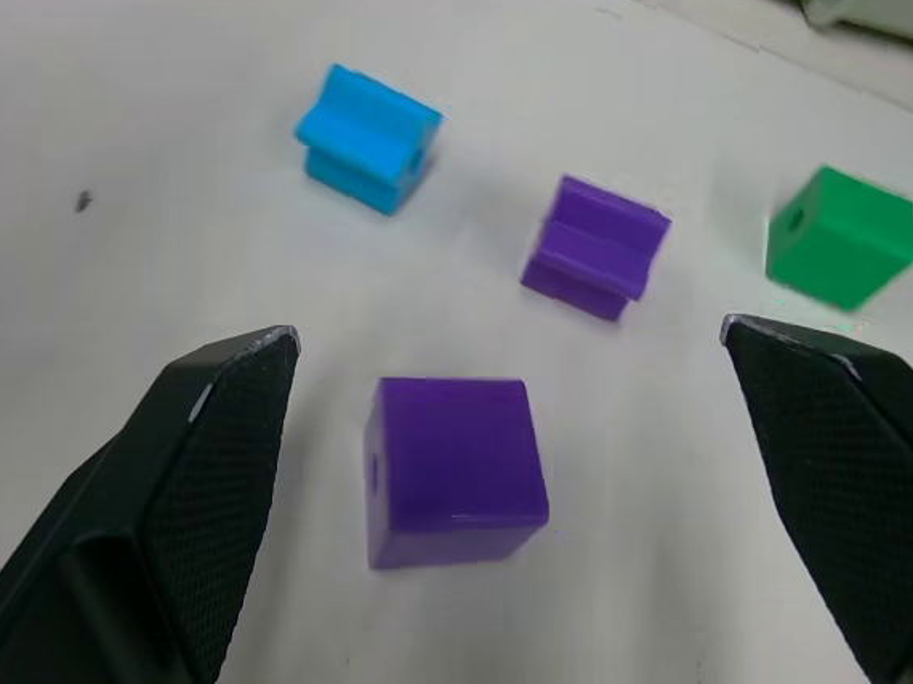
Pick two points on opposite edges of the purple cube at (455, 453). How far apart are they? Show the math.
True span ≈ 3.5 cm
Endpoints: (453, 378), (458, 562)
Apparent span = √((458 − 453)² + (562 − 378)²) = 184 px
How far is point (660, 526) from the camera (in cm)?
13.4
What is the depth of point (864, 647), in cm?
7.0
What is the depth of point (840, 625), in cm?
7.5
